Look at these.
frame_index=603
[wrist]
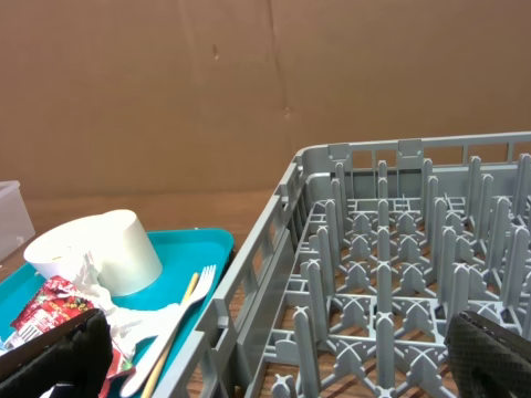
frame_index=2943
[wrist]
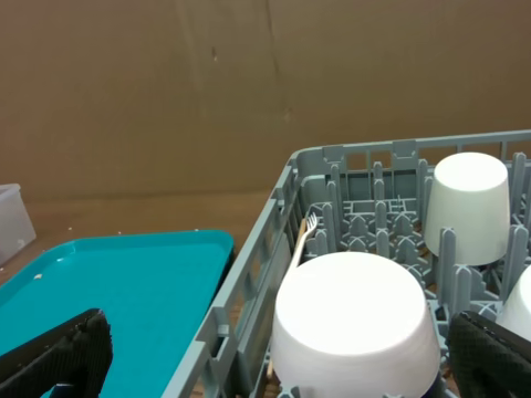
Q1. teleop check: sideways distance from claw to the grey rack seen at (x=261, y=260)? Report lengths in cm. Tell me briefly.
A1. Just about 1.7 cm left.

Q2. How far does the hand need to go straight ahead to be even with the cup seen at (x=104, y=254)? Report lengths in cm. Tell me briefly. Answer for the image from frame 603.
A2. 26.7 cm along the approach axis.

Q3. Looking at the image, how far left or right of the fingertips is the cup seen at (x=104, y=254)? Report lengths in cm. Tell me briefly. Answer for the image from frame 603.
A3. 19.9 cm left.

